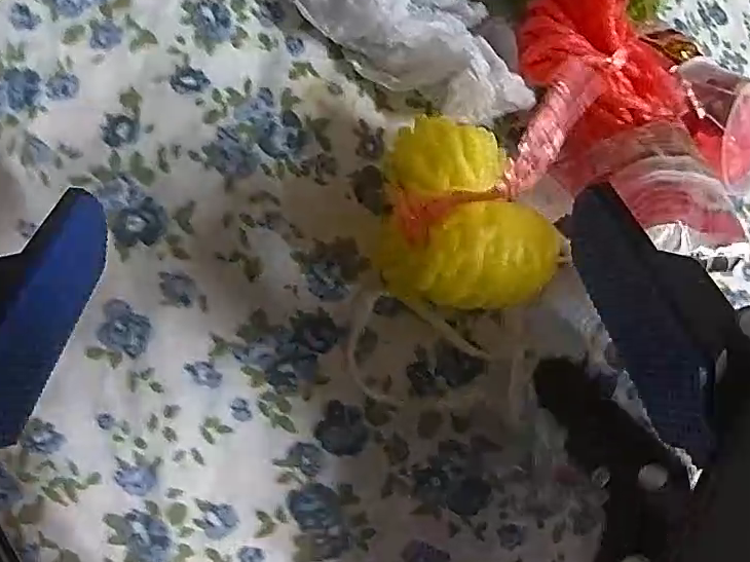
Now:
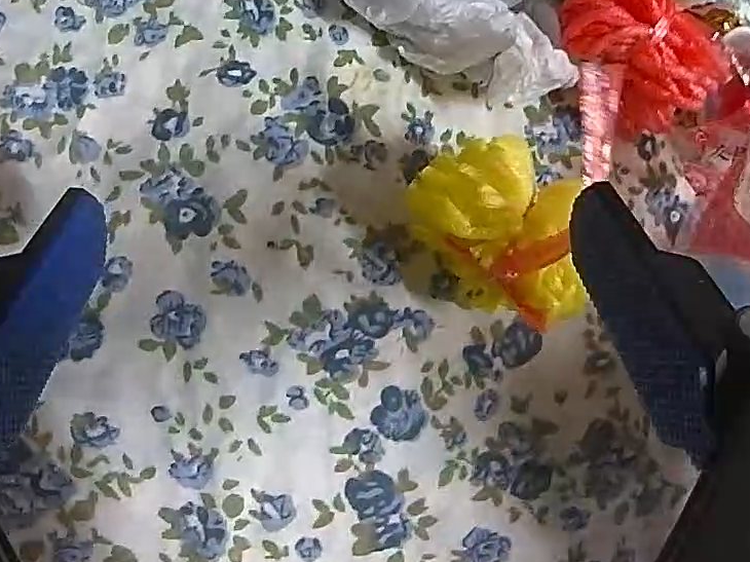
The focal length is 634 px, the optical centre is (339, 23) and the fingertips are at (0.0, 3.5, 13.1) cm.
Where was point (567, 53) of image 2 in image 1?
[523, 78]
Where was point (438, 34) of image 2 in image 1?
[394, 52]
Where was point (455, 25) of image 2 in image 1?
[412, 44]
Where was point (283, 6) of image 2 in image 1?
[239, 14]
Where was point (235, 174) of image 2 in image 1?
[185, 184]
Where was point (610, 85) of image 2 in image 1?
[565, 112]
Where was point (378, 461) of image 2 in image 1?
[320, 474]
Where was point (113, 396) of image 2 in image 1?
[59, 402]
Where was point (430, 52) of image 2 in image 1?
[386, 70]
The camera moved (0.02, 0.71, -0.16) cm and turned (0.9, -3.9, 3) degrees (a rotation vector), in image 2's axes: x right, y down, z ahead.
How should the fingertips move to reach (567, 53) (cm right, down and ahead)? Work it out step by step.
Same point in image 1: (523, 78)
Lens distortion: small
Without the rotation = (523, 78) rotated by (-0.9, 3.9, -3) degrees = (574, 78)
Shift in y = 78 - 53 = 25 px
Pixels from centre = 78 - 23 = 55 px
Depth = (focal length * move down - pixels from centre * move ahead) / shift = (634 * 0.71 - 55 * (-0.16)) / 25 = (450.14 - (-8.8)) / 25 = 458.94 / 25 = 18.4 cm
Right of the camera ~ 6.9 cm
Down from the camera ~ 0.9 cm
From the fingertips = (right, down, depth) - fingertips = (6.9, 0.9, 18.4) - (0.0, 3.5, 13.1) = (6.9, -2.6, 5.3) cm
Would the fingertips close on that exact spot? no
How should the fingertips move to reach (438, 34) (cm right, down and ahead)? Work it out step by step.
Same point in image 1: (394, 52)
Lens distortion: small
Without the rotation = (394, 52) rotated by (-0.9, 3.9, -3) degrees = (440, 58)
Shift in y = 58 - 34 = 24 px
Pixels from centre = 58 - 23 = 35 px
Depth = (focal length * move down - pixels from centre * move ahead) / shift = (634 * 0.71 - 35 * (-0.16)) / 24 = (450.14 - (-5.6)) / 24 = 455.74 / 24 = 19.0 cm
Right of the camera = (x - centre x) * depth / focal length = (438 - 339) * 19.0 / 634 = 3.0 cm
Down from the camera = (y - centre y) * depth / focal length = (34 - 23) * 19.0 / 634 = 0.3 cm
From the fingertips = (right, down, depth) - fingertips = (3.0, 0.3, 19.0) - (0.0, 3.5, 13.1) = (3.0, -3.2, 5.9) cm
Would the fingertips close on that exact spot? no
